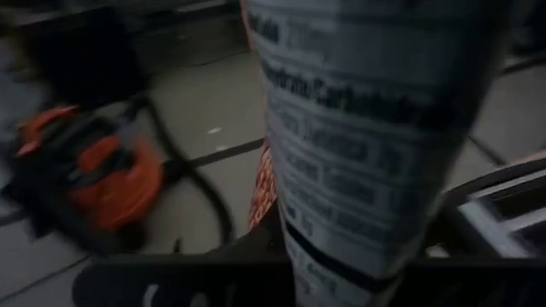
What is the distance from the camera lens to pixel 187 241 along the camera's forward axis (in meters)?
1.308

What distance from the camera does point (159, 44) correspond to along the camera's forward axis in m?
2.494

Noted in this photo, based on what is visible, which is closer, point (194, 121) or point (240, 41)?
point (194, 121)

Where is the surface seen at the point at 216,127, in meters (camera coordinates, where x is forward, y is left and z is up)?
(1.864, 0.376, 0.172)

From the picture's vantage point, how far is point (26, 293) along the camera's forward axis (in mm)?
1181

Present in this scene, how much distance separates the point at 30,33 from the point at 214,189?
135.2 centimetres

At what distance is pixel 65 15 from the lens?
1.609 metres

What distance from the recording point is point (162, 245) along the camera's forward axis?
1301 mm

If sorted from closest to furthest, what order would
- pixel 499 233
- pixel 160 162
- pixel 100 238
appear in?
pixel 499 233, pixel 100 238, pixel 160 162

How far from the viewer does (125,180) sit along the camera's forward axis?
3.851 feet

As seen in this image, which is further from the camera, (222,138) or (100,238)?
(222,138)

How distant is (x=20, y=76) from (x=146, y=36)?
978 millimetres

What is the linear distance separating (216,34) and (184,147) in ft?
4.957

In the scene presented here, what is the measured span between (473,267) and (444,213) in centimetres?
30.7

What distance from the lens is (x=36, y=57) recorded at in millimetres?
1621

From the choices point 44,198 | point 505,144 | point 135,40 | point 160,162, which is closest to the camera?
point 44,198

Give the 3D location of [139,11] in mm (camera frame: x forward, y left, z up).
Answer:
(2054, 995, 1055)

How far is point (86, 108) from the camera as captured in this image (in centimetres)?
189.2

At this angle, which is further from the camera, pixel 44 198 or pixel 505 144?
pixel 505 144

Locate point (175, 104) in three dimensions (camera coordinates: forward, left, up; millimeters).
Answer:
(2055, 719, 361)

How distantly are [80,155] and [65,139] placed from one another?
7.3cm

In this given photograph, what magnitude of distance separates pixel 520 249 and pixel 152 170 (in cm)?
135.4

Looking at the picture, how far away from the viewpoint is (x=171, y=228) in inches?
53.41
